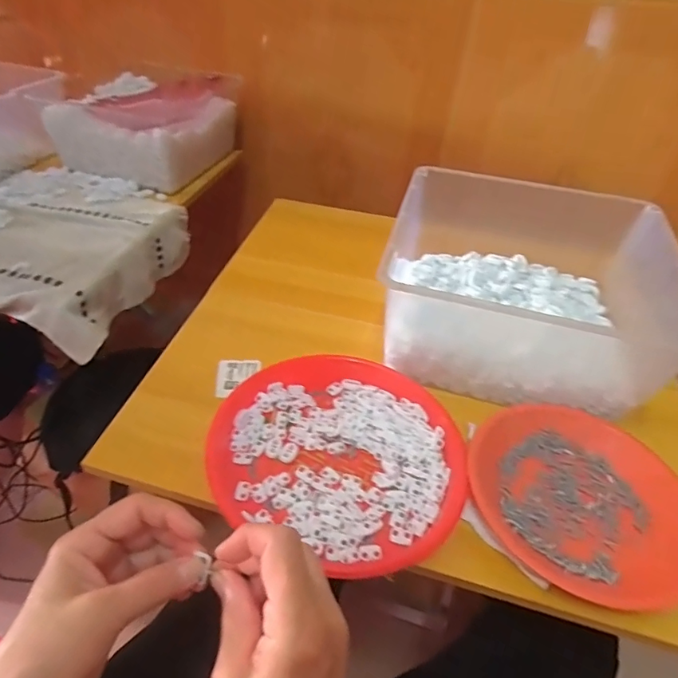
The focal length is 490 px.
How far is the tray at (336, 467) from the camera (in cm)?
49.7
